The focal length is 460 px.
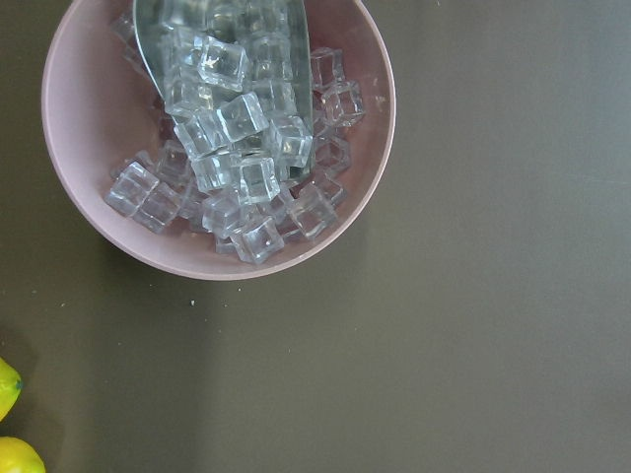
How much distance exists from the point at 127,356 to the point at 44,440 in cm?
9.2

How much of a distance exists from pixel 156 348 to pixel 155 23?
233 mm

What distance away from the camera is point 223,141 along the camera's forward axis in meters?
0.267

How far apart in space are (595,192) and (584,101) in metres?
0.074

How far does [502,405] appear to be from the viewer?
36.9cm

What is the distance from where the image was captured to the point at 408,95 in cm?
36.0

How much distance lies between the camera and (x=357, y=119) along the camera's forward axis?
31.0 cm

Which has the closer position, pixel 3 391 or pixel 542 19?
pixel 3 391

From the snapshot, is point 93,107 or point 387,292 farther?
point 387,292

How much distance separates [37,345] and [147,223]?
15.3 cm

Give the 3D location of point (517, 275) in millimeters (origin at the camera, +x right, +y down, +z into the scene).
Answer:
(161, 33, 367)

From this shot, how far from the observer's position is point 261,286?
0.358 m

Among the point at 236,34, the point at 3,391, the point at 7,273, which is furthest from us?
the point at 7,273

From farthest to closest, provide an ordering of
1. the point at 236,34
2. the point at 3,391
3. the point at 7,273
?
the point at 7,273 > the point at 3,391 > the point at 236,34

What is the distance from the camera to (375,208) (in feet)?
1.184

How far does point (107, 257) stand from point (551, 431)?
38.1 centimetres

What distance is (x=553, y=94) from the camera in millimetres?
365

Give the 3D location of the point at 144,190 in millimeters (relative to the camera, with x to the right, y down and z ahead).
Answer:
(-109, -28, 288)

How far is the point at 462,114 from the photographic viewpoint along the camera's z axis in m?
0.362

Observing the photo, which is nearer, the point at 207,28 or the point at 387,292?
the point at 207,28

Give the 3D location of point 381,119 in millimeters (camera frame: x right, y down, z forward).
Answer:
(39, -71, 279)

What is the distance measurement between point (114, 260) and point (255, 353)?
0.429 feet

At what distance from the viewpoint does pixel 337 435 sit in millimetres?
364
